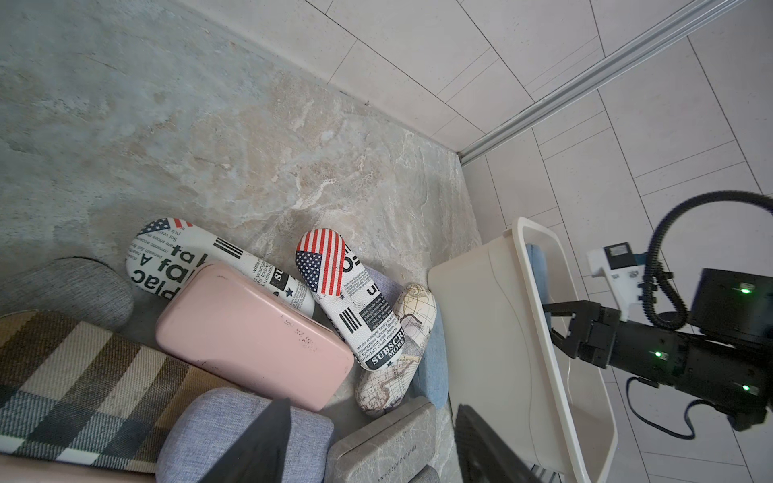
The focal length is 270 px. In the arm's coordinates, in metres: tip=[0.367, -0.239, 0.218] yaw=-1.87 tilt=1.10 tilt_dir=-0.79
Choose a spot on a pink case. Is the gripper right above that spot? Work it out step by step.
Pink case: at (224, 326)
Spot straight below the gripper: (247, 398)
Gap right in the picture ≈ -0.018 m
Gap up in the picture ≈ 0.047 m
Picture right, in the arm's axes = (cos(yaw), sin(yaw)) = (cos(-1.87), sin(-1.87)) = (-0.295, -0.956)
Picture up, in the arm's axes = (-sin(yaw), cos(yaw)) = (0.956, -0.295)
Move = gap right × picture right + gap up × picture up = -0.018 × (-0.295, -0.956) + 0.047 × (0.956, -0.295) = (0.050, 0.003) m
New position = tip + move = (0.367, -0.239) + (0.050, 0.003) = (0.417, -0.236) m
Distance to move = √(0.050² + 0.003²) = 0.050 m
Lined up (within 0.02 m)? 0.050 ≥ 0.02, so no
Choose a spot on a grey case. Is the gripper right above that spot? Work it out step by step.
Grey case: at (385, 451)
Spot straight below the gripper: (247, 398)
Gap right in the picture ≈ 0.144 m
Gap up in the picture ≈ -0.047 m
Picture right, in the arm's axes = (cos(yaw), sin(yaw)) = (cos(-1.87), sin(-1.87)) = (-0.295, -0.956)
Picture up, in the arm's axes = (-sin(yaw), cos(yaw)) = (0.956, -0.295)
Move = gap right × picture right + gap up × picture up = 0.144 × (-0.295, -0.956) + (-0.047) × (0.956, -0.295) = (-0.087, -0.124) m
New position = tip + move = (0.367, -0.239) + (-0.087, -0.124) = (0.280, -0.363) m
Distance to move = √((-0.087)² + (-0.124)²) = 0.151 m
Lined up (within 0.02 m)? 0.151 ≥ 0.02, so no
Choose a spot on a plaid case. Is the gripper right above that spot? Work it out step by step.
Plaid case: at (95, 396)
Spot straight below the gripper: (247, 398)
Gap right in the picture ≈ -0.076 m
Gap up in the picture ≈ 0.003 m
Picture right, in the arm's axes = (cos(yaw), sin(yaw)) = (cos(-1.87), sin(-1.87)) = (-0.295, -0.956)
Picture up, in the arm's axes = (-sin(yaw), cos(yaw)) = (0.956, -0.295)
Move = gap right × picture right + gap up × picture up = -0.076 × (-0.295, -0.956) + 0.003 × (0.956, -0.295) = (0.025, 0.072) m
New position = tip + move = (0.367, -0.239) + (0.025, 0.072) = (0.392, -0.167) m
Distance to move = √(0.025² + 0.072²) = 0.076 m
Lined up (within 0.02 m)? 0.076 ≥ 0.02, so no
